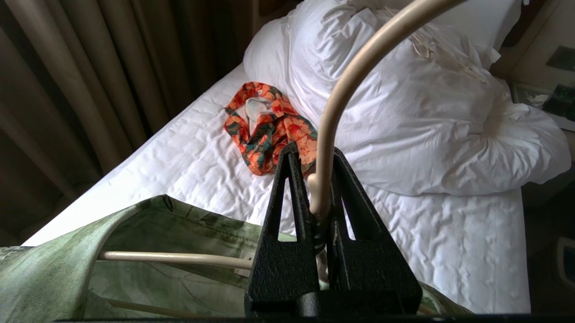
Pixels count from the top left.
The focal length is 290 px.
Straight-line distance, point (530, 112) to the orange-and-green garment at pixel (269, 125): 884 millimetres.
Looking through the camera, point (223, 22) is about 1861 millimetres away.
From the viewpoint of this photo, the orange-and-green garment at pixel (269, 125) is 881 millimetres away.
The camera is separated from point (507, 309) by 664 millimetres.
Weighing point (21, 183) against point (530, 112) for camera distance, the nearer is point (530, 112).
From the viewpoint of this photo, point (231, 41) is 1943 millimetres away.
